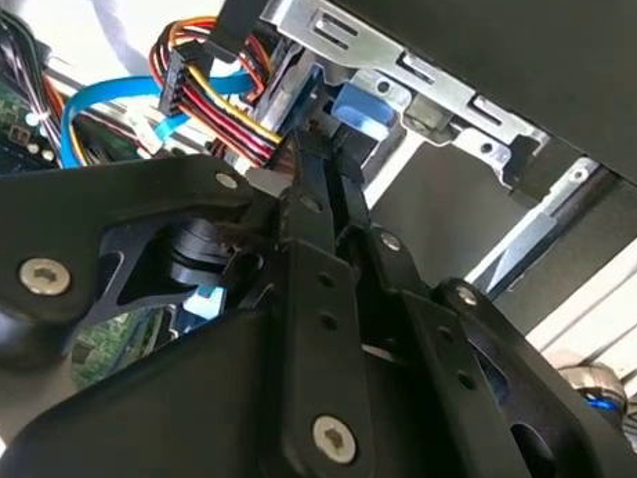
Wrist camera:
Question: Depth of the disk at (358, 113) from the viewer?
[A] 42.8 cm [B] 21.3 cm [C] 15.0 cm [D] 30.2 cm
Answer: [C]

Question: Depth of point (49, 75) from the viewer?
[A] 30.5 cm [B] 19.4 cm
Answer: [A]

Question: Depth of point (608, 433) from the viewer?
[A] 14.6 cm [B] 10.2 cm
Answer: [B]

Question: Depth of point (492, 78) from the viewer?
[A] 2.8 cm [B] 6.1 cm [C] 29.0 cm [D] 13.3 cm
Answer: [D]

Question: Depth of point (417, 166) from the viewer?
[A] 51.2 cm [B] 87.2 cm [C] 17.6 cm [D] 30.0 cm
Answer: [D]

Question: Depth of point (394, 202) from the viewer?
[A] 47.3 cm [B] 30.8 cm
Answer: [B]

